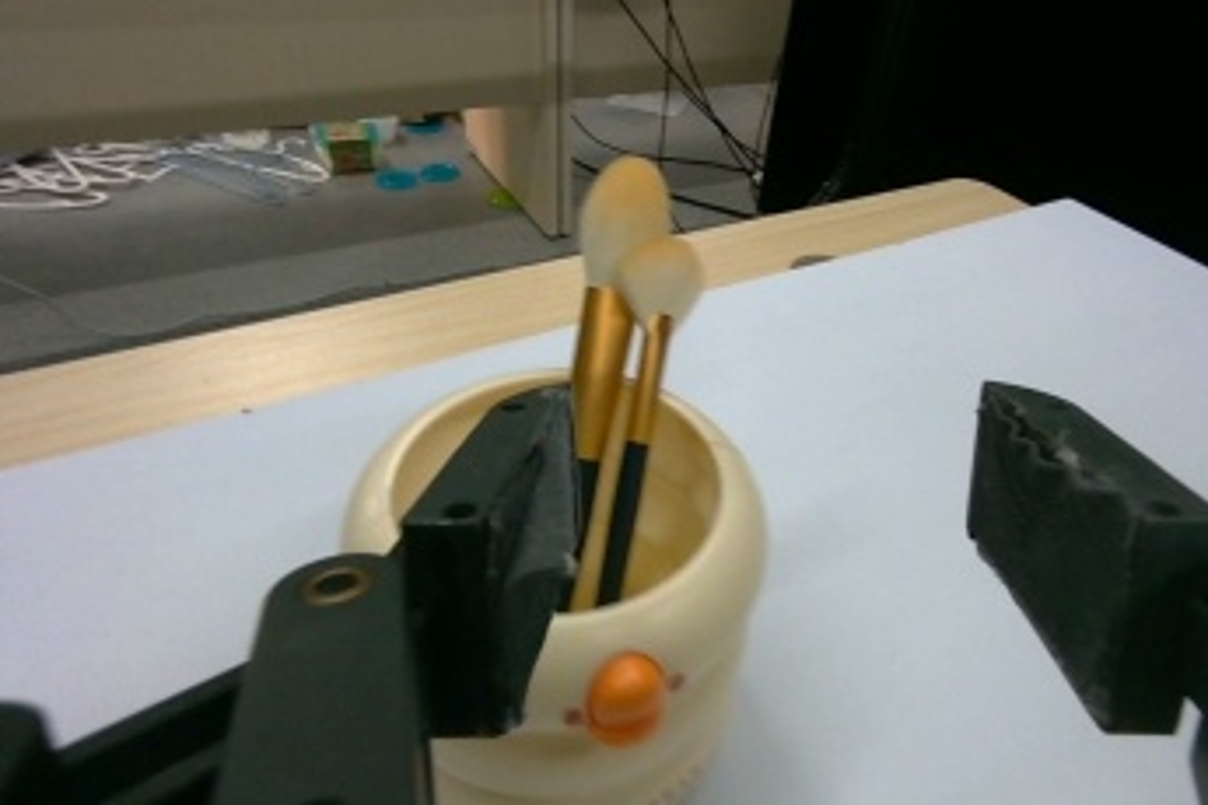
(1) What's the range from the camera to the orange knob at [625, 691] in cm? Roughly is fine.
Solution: 15 centimeters.
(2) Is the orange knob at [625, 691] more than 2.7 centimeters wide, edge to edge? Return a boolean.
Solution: False
